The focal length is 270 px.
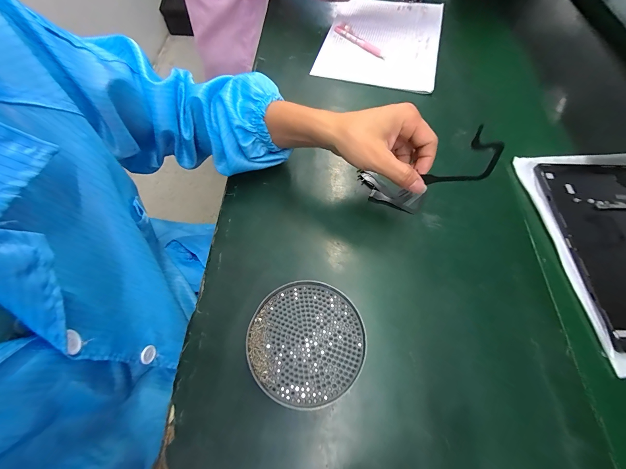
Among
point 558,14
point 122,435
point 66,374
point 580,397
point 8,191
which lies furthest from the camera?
point 558,14

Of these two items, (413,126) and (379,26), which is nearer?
(413,126)

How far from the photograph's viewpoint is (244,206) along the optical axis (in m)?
0.350

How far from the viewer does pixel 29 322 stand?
172mm

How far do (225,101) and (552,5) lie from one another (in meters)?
0.922

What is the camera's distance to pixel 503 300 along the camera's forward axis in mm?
292

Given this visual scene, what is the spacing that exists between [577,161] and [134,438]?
680 millimetres

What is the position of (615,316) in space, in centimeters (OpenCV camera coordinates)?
(33.1, 8.9, 29.3)

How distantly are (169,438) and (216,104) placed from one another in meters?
0.329

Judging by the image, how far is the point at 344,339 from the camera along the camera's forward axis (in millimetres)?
267

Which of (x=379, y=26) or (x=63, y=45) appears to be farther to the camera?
(x=379, y=26)

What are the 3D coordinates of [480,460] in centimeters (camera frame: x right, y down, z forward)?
(14.2, 19.2, 22.8)

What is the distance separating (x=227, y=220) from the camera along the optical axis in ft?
1.107

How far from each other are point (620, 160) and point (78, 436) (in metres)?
0.732

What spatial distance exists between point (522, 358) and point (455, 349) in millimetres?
66

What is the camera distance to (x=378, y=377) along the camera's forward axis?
0.260 metres

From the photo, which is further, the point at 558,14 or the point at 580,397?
the point at 558,14

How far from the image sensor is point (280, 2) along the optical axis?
0.587m

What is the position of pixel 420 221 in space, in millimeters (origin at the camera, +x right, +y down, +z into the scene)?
(136, -17, 339)

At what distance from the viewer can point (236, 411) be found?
0.813ft

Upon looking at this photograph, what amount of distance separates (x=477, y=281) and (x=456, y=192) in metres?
0.128

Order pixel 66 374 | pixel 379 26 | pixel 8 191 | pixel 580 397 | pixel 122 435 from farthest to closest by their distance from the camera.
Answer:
pixel 379 26 > pixel 122 435 > pixel 580 397 > pixel 66 374 > pixel 8 191

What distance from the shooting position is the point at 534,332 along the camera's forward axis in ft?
0.911
